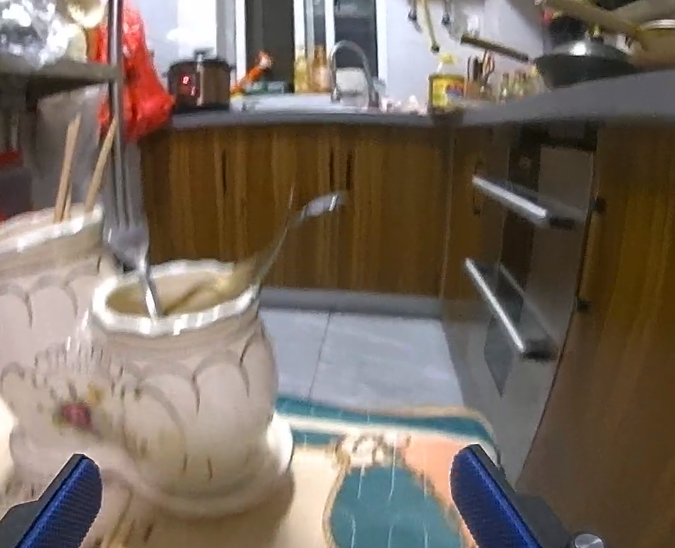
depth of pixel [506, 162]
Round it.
0.9 meters
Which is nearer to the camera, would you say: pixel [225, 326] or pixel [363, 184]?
pixel [225, 326]
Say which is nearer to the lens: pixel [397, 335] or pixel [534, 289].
pixel [534, 289]
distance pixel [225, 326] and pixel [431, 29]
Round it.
2.1 meters
